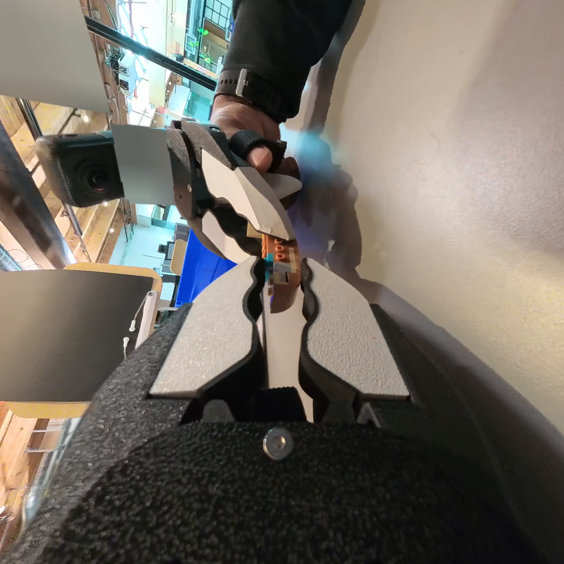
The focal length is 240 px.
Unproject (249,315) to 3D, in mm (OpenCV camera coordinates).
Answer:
(-13, 13, 93)

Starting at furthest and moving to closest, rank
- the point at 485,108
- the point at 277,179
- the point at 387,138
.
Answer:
the point at 277,179, the point at 387,138, the point at 485,108

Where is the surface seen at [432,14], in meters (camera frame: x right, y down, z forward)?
(0.085, -0.150, 0.133)

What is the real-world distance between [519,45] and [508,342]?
11.3 cm

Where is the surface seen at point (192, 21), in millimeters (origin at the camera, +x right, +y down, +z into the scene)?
(-1701, -4931, 4485)

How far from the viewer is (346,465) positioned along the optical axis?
46mm

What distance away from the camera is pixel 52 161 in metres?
0.146

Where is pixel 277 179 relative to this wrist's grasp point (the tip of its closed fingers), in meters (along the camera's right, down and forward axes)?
(-0.002, -0.064, 0.032)

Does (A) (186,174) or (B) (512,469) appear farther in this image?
(A) (186,174)

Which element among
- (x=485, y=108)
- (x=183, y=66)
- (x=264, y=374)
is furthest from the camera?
(x=183, y=66)

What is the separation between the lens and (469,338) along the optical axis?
8.8cm

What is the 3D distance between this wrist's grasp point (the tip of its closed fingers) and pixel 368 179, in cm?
8.4

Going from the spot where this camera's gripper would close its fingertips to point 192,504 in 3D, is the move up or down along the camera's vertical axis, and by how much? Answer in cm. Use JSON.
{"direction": "down", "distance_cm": 5.0}

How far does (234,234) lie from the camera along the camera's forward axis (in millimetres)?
179

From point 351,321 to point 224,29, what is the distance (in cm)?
684.2

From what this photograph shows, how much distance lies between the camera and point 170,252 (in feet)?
8.799

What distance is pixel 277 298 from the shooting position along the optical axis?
0.414 feet

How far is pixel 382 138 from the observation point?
0.501 ft

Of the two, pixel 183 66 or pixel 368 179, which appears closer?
pixel 368 179

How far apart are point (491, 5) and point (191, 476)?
7.84 inches

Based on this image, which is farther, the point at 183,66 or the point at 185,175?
the point at 183,66

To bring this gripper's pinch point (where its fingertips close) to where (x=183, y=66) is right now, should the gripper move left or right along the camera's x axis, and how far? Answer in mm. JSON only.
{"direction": "left", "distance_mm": 491}

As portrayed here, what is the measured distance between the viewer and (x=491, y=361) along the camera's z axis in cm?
8.1

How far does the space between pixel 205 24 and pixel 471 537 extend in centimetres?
696.2

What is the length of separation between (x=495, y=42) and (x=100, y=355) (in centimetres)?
69.5

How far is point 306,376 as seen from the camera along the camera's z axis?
0.071 meters

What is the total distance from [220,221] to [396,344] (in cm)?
15.3
